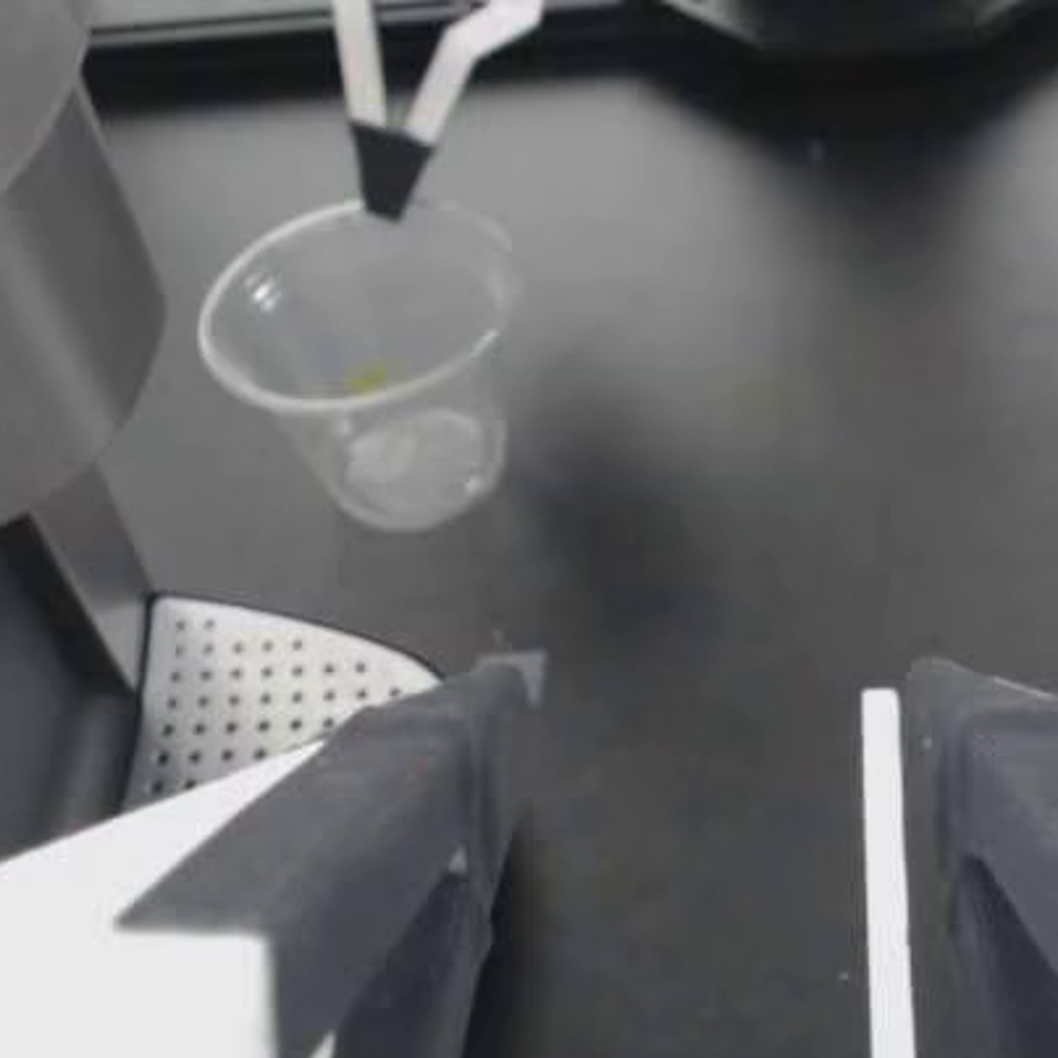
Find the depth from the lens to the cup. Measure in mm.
539

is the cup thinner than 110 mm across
yes

